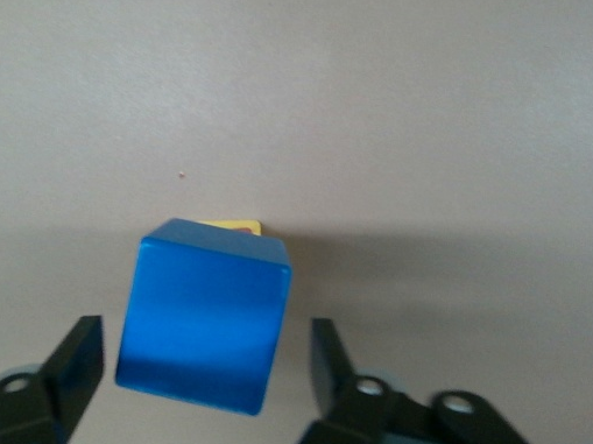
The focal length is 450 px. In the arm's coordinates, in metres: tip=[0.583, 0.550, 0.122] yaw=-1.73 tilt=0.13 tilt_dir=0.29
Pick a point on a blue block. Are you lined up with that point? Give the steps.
Blue block: at (204, 330)
Where the gripper would land: (210, 338)
Offset right in the picture ≈ 0.000 m
Offset up in the picture ≈ 0.007 m
Picture right, in the arm's axes = (cos(yaw), sin(yaw)) = (cos(-1.73), sin(-1.73)) = (-0.159, -0.987)
Picture up, in the arm's axes = (-sin(yaw), cos(yaw)) = (0.987, -0.159)
Move = offset right × picture right + offset up × picture up = 0.000 × (-0.159, -0.987) + 0.007 × (0.987, -0.159) = (0.007, -0.001) m
Goal = tip + move = (0.583, 0.550) + (0.007, -0.001) = (0.590, 0.549) m
Length of the move = √(0.007² + (-0.001)²) = 0.007 m
Lined up (within 0.02 m)? 0.007 < 0.02, so yes
